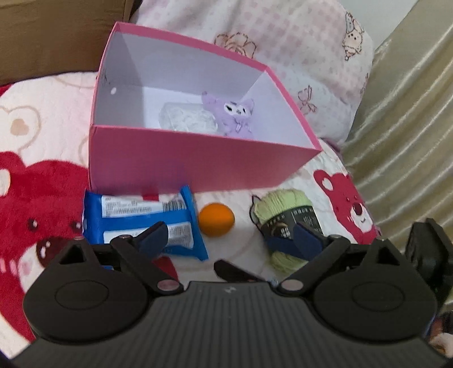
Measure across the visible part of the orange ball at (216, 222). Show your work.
True span ≈ 3.7 cm
Opposite edges: (213, 202), (219, 236)
Span in pixels = √((219 - 213)² + (236 - 202)²) = 35 px
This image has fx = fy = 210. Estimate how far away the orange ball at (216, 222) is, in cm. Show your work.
Distance = focal length · true span / span in pixels = 210 · 3.7 / 35 = 22.2 cm
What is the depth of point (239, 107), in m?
0.329
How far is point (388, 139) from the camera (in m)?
0.640
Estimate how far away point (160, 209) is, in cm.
18.7
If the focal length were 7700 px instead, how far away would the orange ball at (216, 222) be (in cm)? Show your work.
Distance = focal length · true span / span in pixels = 7700 · 3.7 / 35 = 814.0 cm
